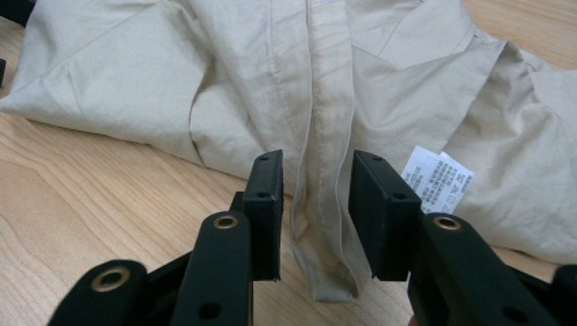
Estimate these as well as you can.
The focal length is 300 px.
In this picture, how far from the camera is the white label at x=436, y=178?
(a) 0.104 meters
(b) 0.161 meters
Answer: (a)
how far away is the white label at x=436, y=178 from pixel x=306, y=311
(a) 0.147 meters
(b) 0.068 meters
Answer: (b)
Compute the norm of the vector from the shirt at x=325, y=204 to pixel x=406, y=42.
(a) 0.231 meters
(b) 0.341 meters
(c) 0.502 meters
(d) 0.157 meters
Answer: (d)
